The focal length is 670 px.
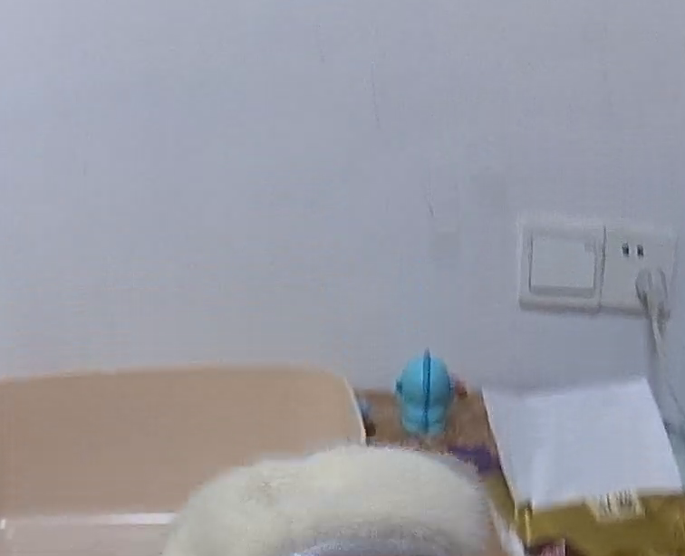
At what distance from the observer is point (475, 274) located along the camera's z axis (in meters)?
0.660

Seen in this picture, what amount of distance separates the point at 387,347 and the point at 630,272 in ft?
0.865

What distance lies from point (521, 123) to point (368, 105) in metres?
0.144

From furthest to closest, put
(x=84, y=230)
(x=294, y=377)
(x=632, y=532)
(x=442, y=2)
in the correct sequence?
(x=84, y=230), (x=442, y=2), (x=294, y=377), (x=632, y=532)

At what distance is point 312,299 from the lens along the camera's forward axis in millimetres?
666

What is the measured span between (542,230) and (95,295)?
44.9cm

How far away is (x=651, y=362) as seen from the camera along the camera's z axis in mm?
679

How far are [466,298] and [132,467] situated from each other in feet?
1.202

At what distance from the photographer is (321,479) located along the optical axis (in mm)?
137

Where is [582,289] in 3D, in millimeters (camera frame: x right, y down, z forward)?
(241, 1, 658)

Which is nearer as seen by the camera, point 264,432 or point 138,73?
point 264,432

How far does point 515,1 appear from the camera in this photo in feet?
1.962

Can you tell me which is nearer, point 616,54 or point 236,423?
point 236,423

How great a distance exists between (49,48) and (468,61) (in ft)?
1.300

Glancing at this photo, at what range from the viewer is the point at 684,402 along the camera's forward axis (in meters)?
0.688

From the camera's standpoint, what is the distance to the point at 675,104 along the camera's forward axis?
2.023 ft

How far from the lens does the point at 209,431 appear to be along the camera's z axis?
1.433 ft

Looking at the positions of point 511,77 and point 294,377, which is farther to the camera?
point 511,77

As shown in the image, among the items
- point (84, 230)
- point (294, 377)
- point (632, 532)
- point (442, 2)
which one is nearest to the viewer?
point (632, 532)

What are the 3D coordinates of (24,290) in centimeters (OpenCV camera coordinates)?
(-33.1, 0.1, 66.2)

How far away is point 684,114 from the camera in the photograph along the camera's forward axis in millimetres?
619

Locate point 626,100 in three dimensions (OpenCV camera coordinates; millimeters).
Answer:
(280, -187, 618)

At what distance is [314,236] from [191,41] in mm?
222
